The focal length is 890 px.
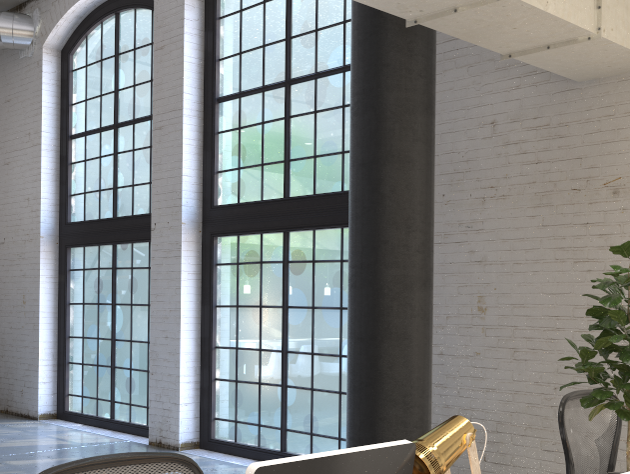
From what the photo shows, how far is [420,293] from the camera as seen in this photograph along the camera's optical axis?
17.4 ft

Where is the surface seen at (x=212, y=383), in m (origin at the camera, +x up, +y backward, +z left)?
(-1.50, -9.01, 1.06)

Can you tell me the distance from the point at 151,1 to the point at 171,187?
2.34 meters

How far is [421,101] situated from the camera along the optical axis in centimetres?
537

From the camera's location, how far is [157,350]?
30.4 ft

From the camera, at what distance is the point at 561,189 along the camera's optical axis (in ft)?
19.7

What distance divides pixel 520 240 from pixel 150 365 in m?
4.67

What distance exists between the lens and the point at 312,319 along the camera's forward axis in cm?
807

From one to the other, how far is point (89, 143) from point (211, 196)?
269 centimetres

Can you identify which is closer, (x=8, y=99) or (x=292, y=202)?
(x=292, y=202)

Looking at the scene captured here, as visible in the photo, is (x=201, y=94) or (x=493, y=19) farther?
(x=201, y=94)

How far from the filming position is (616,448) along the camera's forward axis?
4.42m

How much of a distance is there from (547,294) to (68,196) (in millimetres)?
7159

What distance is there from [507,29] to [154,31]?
5.60 m

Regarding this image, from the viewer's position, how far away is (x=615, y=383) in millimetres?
3248

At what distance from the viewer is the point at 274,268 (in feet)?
27.9

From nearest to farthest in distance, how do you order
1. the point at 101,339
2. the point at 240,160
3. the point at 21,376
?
the point at 240,160 → the point at 101,339 → the point at 21,376

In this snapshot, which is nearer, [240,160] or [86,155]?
[240,160]

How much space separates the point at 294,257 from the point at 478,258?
233 cm

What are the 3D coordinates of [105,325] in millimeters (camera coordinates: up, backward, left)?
(-1067, -10627, 2533)

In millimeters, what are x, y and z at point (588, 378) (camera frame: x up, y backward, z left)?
(-539, -3353, -1043)

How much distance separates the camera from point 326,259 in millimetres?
8005

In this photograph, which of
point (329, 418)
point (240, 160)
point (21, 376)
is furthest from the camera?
point (21, 376)
